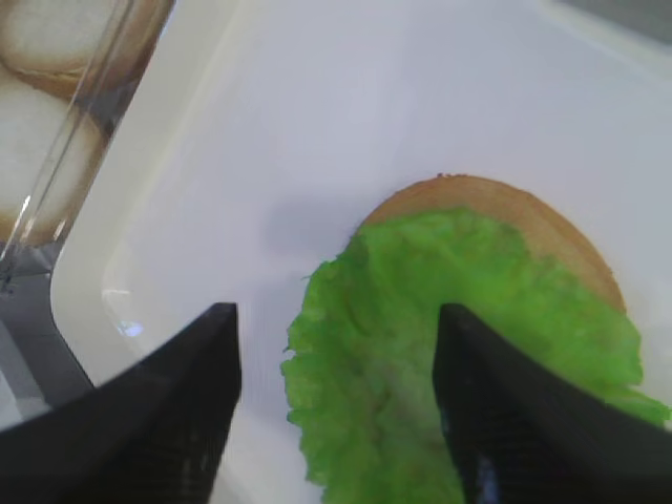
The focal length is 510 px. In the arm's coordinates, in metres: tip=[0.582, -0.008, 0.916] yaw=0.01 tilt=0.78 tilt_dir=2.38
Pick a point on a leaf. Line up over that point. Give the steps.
Leaf: at (401, 326)
Spot straight below the gripper: (429, 332)
Offset right in the image ≈ -0.010 m
Offset up in the image ≈ 0.001 m
Image right, in the arm's axes = (cos(yaw), sin(yaw)) = (cos(0.01), sin(0.01)) = (1.000, 0.010)
Image up, in the arm's axes = (-sin(yaw), cos(yaw)) = (-0.010, 1.000)
Move = offset right * image right + offset up * image up = -0.010 * (1.000, 0.010) + 0.001 * (-0.010, 1.000) = (-0.010, 0.001) m
New position = tip + move = (0.582, -0.008) + (-0.010, 0.001) = (0.572, -0.007) m
Length of the move = sqrt((-0.010)^2 + 0.001^2) = 0.010 m
Already lined up (within 0.02 m)? 0.010 < 0.02, so yes
